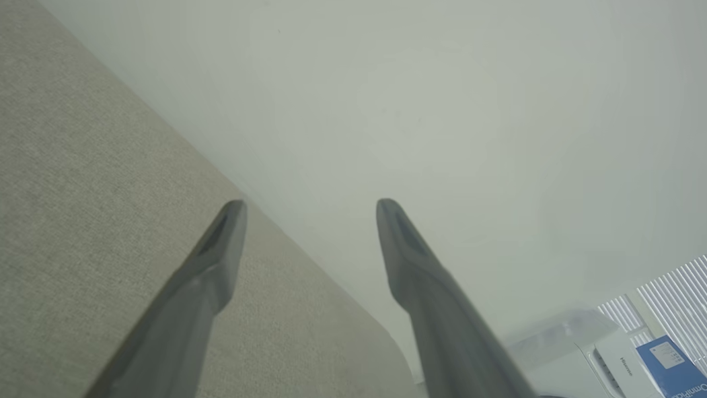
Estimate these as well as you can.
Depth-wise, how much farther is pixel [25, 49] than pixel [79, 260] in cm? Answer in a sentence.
Pixel [25, 49] is 5 centimetres farther back.
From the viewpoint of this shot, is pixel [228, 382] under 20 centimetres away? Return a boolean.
False
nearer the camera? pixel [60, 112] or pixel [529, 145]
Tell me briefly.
Should be pixel [60, 112].
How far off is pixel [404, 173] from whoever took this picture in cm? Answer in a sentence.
That's 72 centimetres.
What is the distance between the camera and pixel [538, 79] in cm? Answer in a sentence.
Pixel [538, 79] sits about 66 centimetres away.
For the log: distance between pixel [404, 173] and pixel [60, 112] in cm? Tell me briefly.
Straight line: 59 centimetres.
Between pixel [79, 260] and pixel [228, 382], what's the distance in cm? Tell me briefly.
About 15 centimetres, straight-line.
